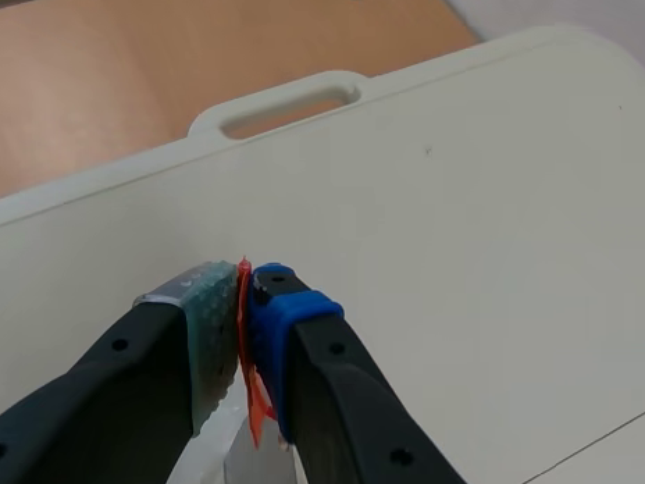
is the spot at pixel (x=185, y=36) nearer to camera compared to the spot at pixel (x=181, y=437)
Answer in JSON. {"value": false}
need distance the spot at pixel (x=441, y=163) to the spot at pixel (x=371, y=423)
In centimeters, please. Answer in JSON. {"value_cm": 31.6}
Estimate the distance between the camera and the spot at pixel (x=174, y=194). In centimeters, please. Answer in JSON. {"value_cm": 33.3}
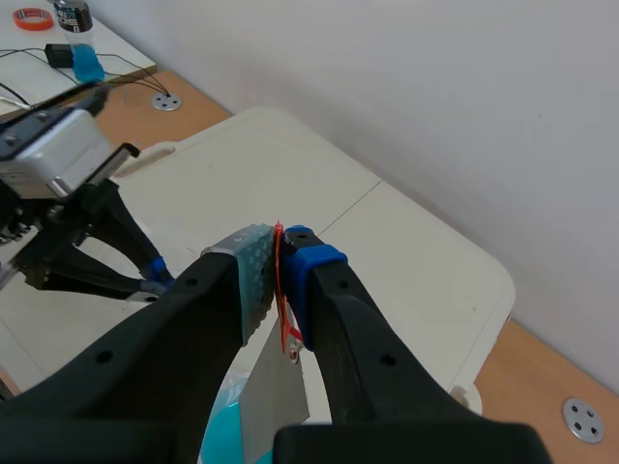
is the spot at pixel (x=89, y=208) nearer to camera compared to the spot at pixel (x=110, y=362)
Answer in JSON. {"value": false}
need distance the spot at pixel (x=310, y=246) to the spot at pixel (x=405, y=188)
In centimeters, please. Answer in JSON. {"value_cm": 72.0}
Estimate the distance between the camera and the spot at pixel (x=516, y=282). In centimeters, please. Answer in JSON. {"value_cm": 76.0}
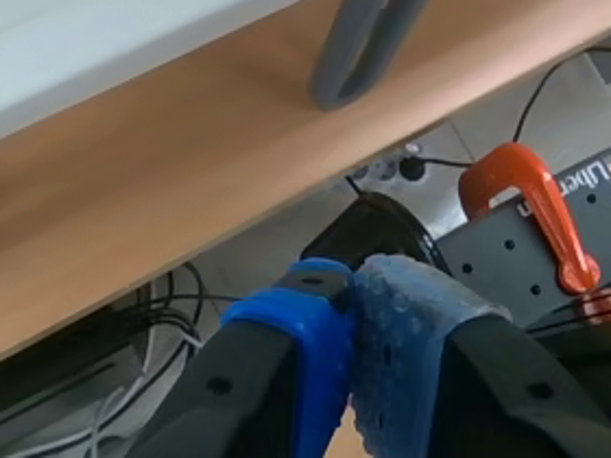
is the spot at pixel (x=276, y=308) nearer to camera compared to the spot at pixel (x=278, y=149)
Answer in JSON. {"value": true}
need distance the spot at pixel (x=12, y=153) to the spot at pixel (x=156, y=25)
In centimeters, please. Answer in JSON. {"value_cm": 23.8}
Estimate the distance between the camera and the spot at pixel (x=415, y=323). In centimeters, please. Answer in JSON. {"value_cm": 11.2}
